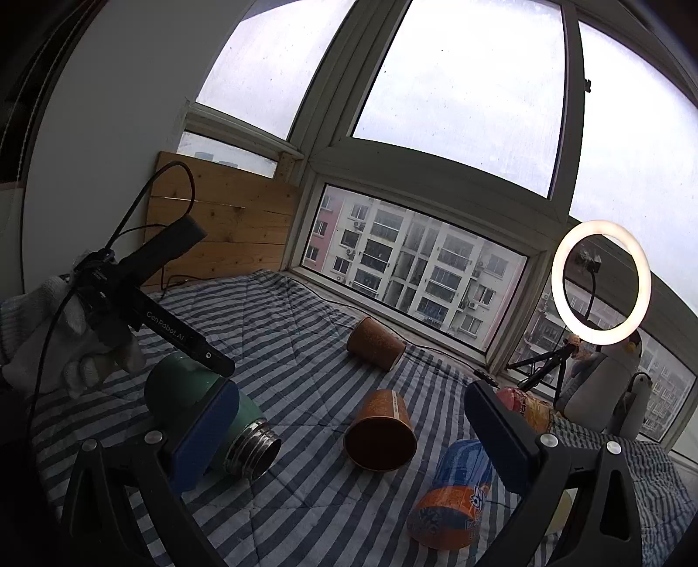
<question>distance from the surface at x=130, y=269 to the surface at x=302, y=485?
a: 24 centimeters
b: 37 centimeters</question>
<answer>a</answer>
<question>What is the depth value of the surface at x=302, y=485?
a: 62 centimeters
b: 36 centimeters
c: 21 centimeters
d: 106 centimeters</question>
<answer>c</answer>
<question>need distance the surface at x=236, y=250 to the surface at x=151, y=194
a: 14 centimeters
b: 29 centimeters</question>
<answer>b</answer>
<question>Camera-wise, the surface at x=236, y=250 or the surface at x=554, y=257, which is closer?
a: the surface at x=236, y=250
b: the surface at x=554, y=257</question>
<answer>b</answer>
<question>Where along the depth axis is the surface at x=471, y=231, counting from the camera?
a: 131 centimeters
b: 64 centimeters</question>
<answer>b</answer>
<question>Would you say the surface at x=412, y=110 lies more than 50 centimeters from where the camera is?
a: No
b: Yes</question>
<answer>b</answer>
